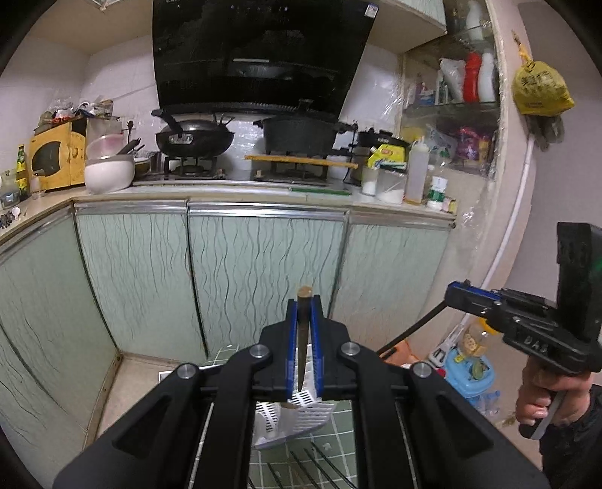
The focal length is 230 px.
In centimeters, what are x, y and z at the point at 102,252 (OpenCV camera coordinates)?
(-64.6, 0.8, 54.5)

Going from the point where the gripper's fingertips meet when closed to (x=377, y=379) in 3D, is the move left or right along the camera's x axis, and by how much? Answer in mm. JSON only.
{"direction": "right", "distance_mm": 24}

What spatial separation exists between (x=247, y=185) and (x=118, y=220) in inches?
16.29

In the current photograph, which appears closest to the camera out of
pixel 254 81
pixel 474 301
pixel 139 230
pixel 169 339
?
pixel 474 301

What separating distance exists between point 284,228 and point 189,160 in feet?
1.93

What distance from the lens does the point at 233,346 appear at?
785 mm

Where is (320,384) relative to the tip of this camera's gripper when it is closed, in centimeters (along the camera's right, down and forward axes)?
(0.6, 0.7, -6.7)

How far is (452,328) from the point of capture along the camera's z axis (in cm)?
70.8

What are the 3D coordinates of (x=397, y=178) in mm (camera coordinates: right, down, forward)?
(316, -234, 688)

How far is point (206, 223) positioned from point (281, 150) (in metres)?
0.39

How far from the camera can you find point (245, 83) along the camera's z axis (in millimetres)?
794

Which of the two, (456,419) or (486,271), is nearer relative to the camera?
(456,419)

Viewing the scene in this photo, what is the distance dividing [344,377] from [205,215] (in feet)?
1.94

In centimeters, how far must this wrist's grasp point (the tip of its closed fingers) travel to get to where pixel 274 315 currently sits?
64.6

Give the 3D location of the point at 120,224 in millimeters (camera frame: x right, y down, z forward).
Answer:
(-536, -77, 527)

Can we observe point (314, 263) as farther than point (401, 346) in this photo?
No

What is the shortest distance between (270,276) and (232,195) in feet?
0.86

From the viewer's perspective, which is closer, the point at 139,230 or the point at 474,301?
the point at 474,301

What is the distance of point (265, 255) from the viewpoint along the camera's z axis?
65.2 centimetres

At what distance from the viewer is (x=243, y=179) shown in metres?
0.68

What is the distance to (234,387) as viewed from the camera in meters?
0.06

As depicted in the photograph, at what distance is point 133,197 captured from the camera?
50.9 centimetres

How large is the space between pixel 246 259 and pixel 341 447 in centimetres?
53.1

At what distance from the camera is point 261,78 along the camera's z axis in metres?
0.78

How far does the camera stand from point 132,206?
0.52 meters

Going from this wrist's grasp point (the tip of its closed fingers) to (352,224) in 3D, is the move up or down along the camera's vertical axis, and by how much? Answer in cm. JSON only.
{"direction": "up", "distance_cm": 10.8}

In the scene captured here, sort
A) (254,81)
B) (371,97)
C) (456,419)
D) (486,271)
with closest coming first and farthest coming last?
(456,419)
(486,271)
(254,81)
(371,97)
